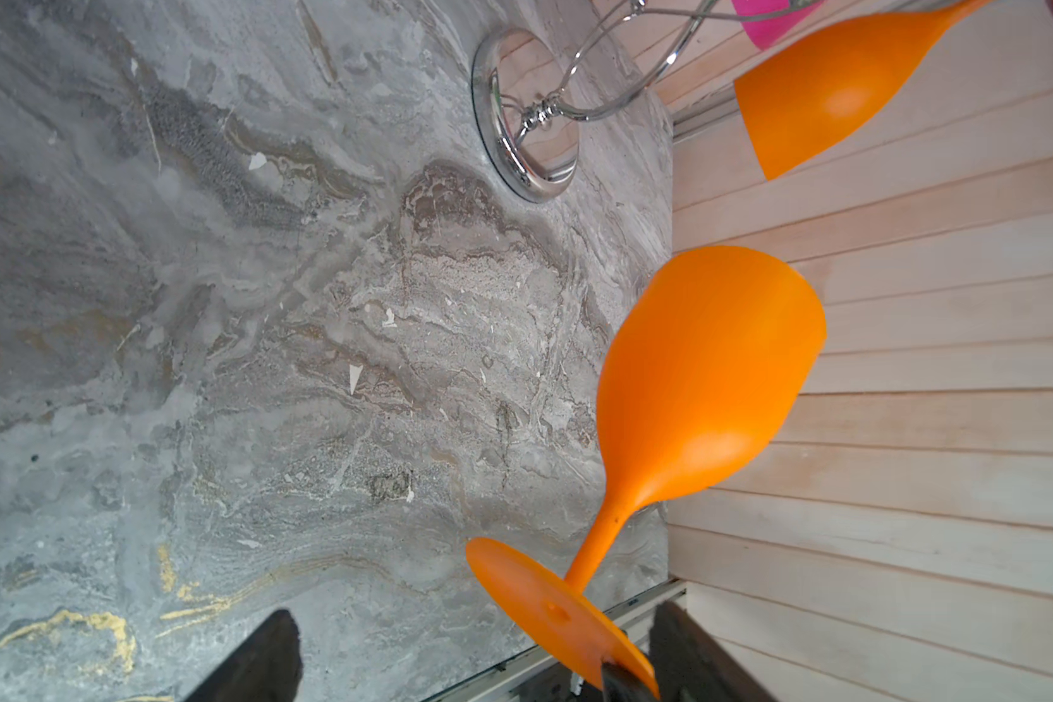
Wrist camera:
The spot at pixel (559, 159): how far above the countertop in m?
0.021
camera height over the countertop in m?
0.264
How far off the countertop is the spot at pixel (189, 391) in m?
0.000
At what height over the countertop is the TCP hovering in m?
0.194
